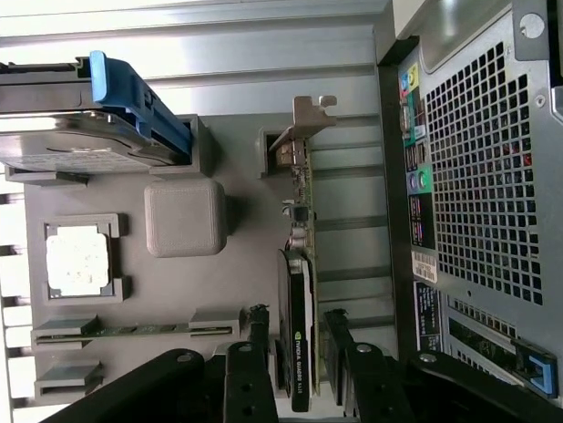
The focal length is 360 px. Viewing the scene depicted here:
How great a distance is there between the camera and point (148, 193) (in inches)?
5.24

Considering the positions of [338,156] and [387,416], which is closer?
[387,416]

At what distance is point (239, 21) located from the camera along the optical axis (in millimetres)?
277

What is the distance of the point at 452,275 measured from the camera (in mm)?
210

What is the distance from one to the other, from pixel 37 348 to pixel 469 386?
271 mm

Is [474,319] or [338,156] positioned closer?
[474,319]

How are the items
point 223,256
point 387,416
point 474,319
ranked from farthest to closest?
point 223,256
point 474,319
point 387,416

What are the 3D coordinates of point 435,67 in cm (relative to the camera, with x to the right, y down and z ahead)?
(9.0, -8.5, 21.1)

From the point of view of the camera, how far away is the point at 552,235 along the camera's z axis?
13.3 cm

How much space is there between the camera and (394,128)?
26.2 cm

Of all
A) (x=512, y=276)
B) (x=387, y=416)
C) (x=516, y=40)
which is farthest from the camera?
(x=512, y=276)

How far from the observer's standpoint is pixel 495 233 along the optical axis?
6.70 inches

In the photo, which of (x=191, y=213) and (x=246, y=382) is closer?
(x=246, y=382)

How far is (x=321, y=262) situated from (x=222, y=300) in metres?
0.081

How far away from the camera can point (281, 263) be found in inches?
9.17

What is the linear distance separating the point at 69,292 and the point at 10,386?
10.5 centimetres

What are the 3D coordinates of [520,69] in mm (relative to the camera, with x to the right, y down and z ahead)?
(95, -56, 142)

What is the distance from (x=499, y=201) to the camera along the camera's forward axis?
16.1cm

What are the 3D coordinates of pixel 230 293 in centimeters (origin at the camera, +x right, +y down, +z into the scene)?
(-3.9, 6.2, 27.3)

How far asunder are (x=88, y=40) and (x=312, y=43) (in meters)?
0.173

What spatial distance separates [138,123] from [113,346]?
0.201 metres

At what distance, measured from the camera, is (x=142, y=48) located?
27.6 centimetres

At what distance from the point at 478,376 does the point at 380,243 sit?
0.626ft
